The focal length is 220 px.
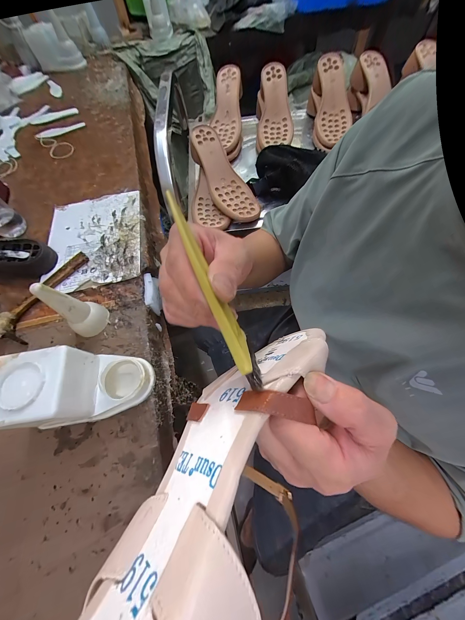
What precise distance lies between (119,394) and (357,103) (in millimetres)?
972

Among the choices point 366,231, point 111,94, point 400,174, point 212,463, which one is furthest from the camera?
point 111,94

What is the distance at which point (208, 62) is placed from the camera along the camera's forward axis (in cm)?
113.1

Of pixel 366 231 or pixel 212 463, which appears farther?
pixel 366 231

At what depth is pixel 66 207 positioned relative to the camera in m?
0.62

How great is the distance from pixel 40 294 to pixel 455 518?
0.60m

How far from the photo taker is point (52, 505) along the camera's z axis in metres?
0.34

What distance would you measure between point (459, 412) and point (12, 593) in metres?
0.59

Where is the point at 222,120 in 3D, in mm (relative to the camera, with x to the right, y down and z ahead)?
(-26, -516, 596)

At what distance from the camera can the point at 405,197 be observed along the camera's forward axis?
0.668 feet

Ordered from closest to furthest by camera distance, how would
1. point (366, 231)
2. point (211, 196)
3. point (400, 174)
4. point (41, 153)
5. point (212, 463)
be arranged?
point (212, 463), point (400, 174), point (366, 231), point (211, 196), point (41, 153)

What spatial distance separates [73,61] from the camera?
3.684 feet

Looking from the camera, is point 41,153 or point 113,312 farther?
point 41,153

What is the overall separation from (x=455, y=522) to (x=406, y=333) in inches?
7.92

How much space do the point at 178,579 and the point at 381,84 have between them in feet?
3.15

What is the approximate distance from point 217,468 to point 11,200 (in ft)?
2.99

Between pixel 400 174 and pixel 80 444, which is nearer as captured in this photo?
pixel 400 174

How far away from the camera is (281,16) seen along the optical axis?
1106 mm

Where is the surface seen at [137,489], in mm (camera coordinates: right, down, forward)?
(-146, 276, 337)

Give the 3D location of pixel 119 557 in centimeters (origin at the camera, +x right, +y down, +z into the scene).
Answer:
(-5.2, 11.3, 10.0)

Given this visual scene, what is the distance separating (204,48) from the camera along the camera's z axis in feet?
3.77

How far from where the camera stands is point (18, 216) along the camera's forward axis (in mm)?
594

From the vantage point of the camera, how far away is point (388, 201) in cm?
21.6
